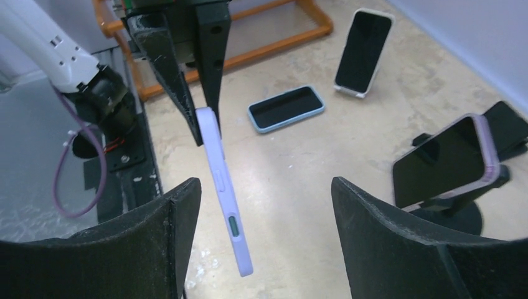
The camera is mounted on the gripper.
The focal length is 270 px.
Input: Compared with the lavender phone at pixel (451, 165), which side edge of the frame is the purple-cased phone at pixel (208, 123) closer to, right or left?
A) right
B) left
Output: B
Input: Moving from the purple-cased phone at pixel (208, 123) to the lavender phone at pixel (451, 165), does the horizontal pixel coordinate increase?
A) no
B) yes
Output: B
